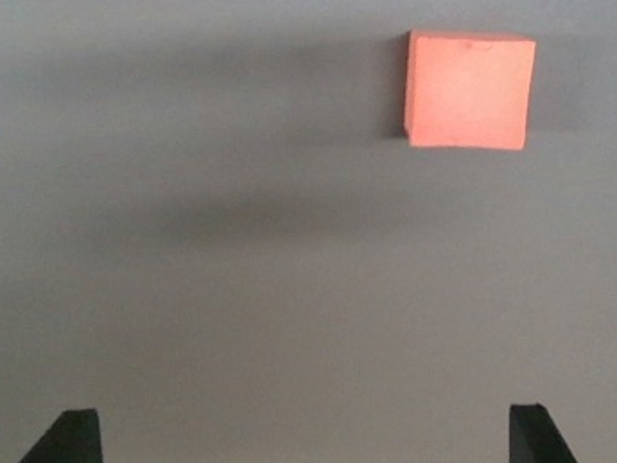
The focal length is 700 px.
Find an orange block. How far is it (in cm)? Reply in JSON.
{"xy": [469, 78], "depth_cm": 37.5}
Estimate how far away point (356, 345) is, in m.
0.47
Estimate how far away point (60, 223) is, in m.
0.46
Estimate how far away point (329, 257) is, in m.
0.46
